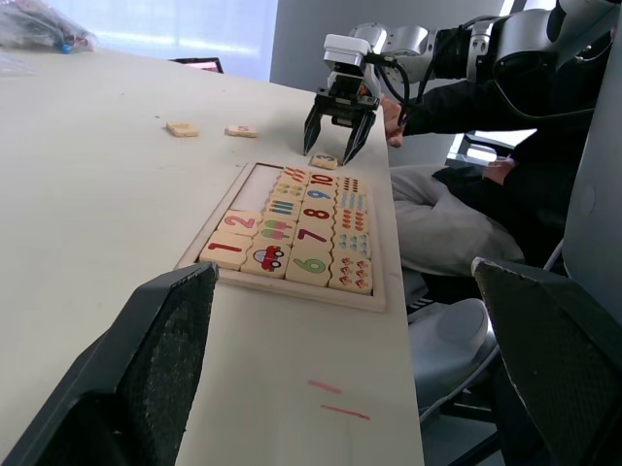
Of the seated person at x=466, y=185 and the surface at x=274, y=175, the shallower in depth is the surface at x=274, y=175.
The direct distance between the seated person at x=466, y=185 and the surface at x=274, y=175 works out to 72 cm.
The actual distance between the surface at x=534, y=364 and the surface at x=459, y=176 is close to 101 cm.
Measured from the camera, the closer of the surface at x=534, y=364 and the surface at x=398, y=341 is the surface at x=534, y=364.
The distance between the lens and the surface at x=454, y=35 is 44 cm.
